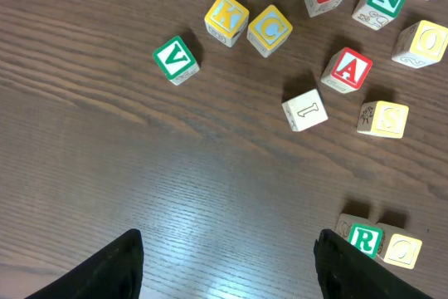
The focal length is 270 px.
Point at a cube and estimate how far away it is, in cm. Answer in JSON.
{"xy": [270, 27], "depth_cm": 23.9}
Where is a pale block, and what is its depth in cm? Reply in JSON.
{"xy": [304, 110], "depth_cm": 24.5}
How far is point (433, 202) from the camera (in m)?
0.28
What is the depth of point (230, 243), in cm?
28.9
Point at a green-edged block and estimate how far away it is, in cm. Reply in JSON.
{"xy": [366, 235], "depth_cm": 25.4}
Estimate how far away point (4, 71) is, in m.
0.28
